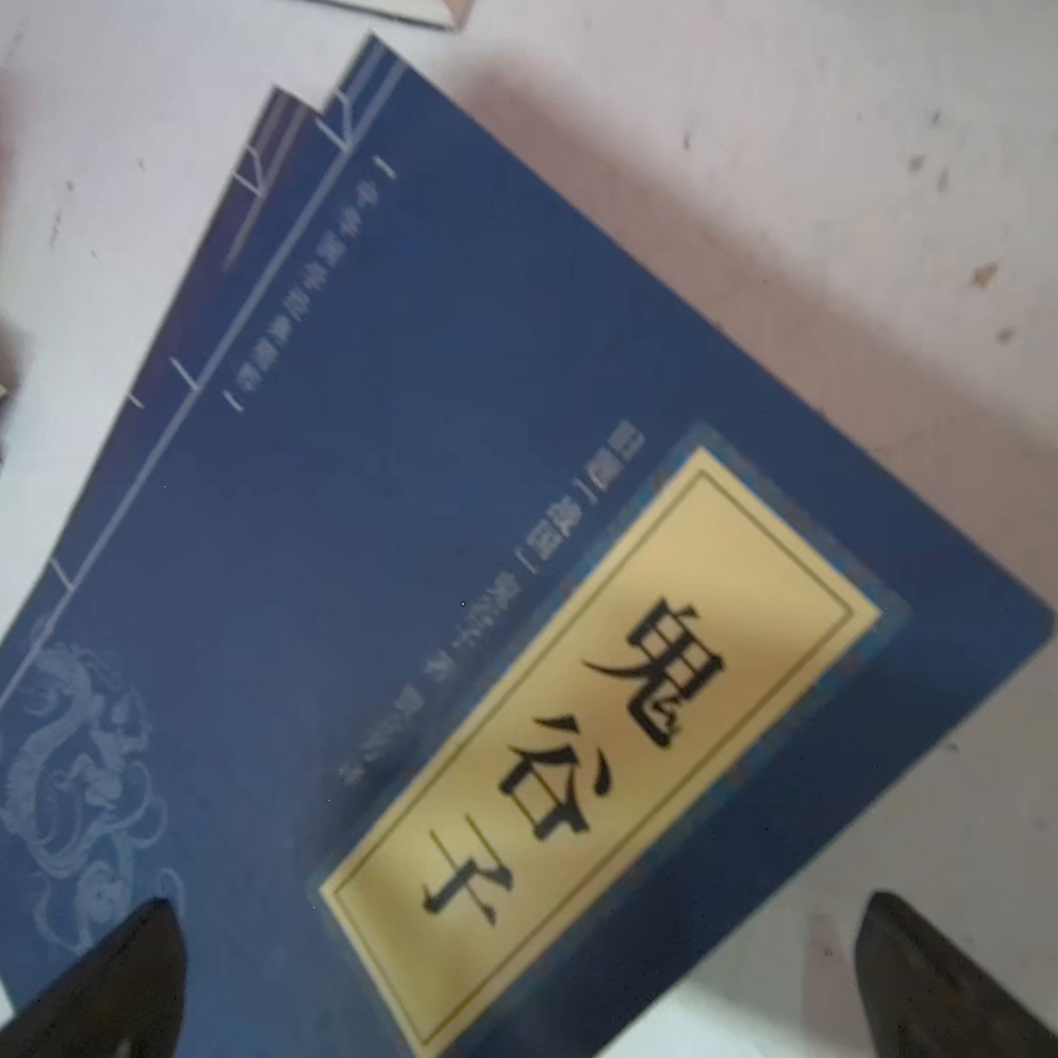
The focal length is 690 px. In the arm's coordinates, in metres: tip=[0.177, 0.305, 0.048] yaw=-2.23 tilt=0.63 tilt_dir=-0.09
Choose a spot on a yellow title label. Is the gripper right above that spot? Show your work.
Yellow title label: pixel (600, 748)
Going straight down, the gripper lands at: (558, 900)
Gap right in the image ≈ 0.006 m
Gap up in the image ≈ 0.023 m
Image right, in the arm's axes = (cos(yaw), sin(yaw)) = (cos(-2.23), sin(-2.23)) = (-0.612, -0.790)
Image up, in the arm's axes = (-sin(yaw), cos(yaw)) = (0.790, -0.612)
Move = gap right * image right + gap up * image up = 0.006 * (-0.612, -0.790) + 0.023 * (0.790, -0.612) = (0.014, -0.019) m
New position = tip + move = (0.177, 0.305) + (0.014, -0.019) = (0.191, 0.286) m
Length of the move = sqrt(0.014^2 + (-0.019)^2) = 0.024 m
Lined up (within 0.02 m)? 0.024 >= 0.02, so no
